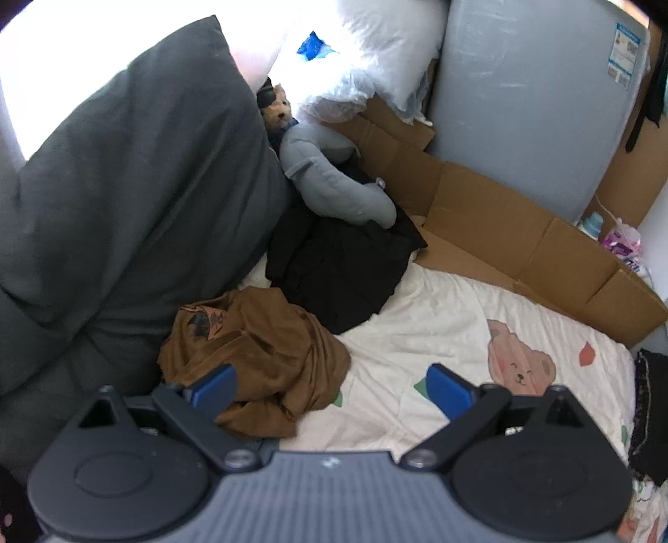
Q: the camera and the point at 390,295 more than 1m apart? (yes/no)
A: no
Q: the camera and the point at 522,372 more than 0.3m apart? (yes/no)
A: yes
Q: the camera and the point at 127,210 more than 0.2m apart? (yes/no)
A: yes
